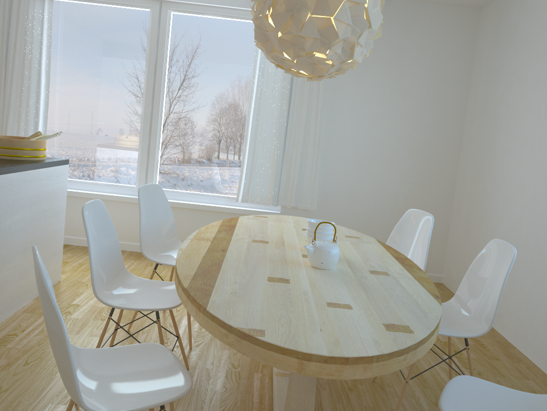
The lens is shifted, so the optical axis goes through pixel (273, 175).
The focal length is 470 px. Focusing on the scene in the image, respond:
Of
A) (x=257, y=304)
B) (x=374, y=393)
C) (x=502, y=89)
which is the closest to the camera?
(x=257, y=304)

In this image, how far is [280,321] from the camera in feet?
4.90

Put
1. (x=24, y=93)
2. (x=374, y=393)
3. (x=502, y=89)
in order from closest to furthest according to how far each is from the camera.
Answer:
(x=374, y=393) < (x=502, y=89) < (x=24, y=93)

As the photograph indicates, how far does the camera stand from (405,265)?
2.37 metres

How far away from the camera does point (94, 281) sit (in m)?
2.10

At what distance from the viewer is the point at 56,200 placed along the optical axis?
11.3ft

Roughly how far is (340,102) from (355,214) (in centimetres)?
111

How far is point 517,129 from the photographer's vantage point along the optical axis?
3.63 meters

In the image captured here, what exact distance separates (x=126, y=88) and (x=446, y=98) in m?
3.14

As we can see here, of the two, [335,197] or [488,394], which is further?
[335,197]

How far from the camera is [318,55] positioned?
2.14 m

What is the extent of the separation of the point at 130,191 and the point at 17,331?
82.4 inches

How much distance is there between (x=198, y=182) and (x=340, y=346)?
3550 millimetres

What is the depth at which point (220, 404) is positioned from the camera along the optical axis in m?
2.26

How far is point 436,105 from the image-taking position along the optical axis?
4.61m

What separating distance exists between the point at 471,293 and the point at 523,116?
1728mm

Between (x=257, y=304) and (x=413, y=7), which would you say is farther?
(x=413, y=7)

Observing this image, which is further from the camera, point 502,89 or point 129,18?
point 129,18

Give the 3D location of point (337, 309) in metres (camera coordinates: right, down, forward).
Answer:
(0.22, 0.47, 1.65)

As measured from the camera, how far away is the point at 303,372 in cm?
130

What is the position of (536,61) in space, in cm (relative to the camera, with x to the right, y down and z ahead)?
(193, -84, 347)

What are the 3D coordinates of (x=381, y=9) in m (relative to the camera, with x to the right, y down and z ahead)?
(0.51, -0.78, 2.24)

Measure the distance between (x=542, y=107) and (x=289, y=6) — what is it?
225cm
